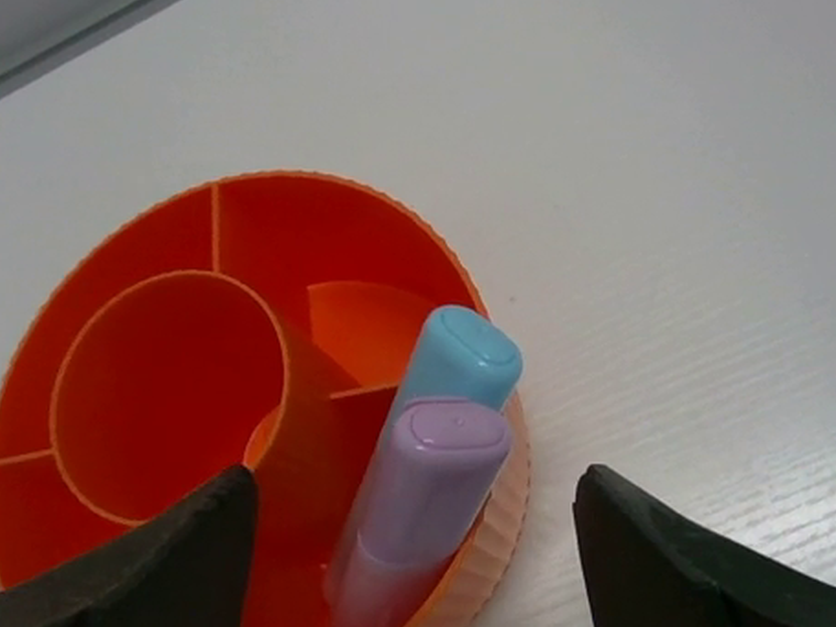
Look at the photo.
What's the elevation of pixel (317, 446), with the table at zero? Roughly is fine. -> 0.10 m
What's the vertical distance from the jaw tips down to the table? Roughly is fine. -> 0.11 m
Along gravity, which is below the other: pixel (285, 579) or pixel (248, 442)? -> Pixel (248, 442)
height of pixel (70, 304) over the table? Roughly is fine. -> 0.09 m
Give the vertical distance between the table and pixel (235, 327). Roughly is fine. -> 0.09 m
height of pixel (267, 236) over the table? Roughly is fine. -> 0.08 m
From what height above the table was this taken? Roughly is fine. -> 0.25 m
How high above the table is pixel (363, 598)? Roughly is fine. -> 0.10 m
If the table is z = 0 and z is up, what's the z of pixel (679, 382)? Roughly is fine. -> 0.00 m
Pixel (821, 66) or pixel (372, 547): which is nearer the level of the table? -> Pixel (821, 66)
